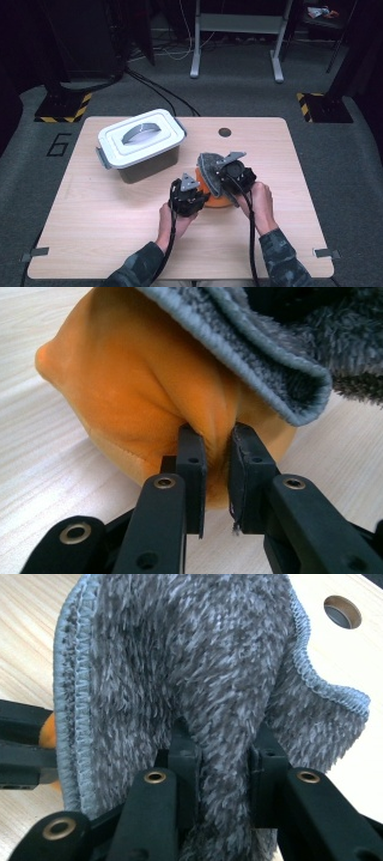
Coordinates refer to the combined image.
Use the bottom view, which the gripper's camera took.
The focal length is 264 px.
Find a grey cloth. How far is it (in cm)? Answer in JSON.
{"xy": [191, 676], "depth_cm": 8.1}
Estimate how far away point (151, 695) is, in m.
0.09
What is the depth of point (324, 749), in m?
0.10
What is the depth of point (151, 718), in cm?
9.2
